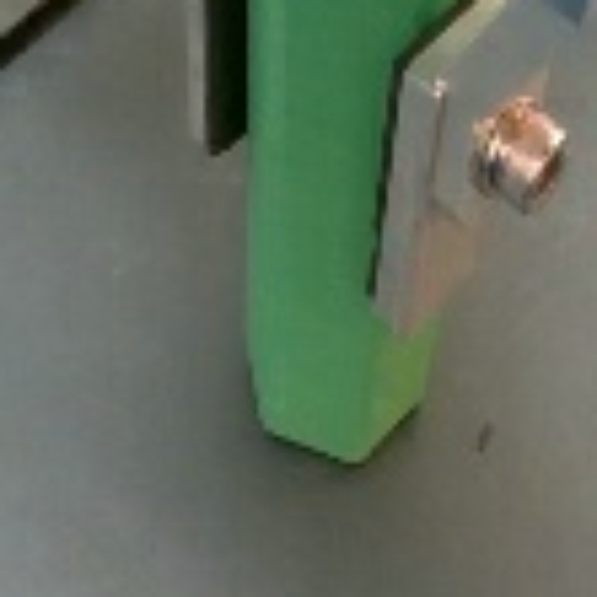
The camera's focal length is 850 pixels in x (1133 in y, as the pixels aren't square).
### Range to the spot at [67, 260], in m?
Approx. 0.210 metres.

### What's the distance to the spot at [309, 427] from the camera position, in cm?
Approx. 17.1 centimetres.

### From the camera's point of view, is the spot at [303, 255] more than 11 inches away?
No.

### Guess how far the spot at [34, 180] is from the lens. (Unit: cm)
Approx. 22.4 centimetres.

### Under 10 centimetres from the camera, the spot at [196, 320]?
No.

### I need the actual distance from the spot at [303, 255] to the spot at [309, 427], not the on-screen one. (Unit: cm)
Approx. 3.7 centimetres.

